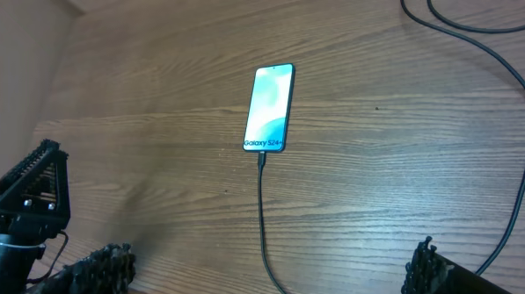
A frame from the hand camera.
Question: Can you tell me the distance from the gripper's fingers to the phone?
a. 42.2 cm
b. 21.4 cm
Answer: a.

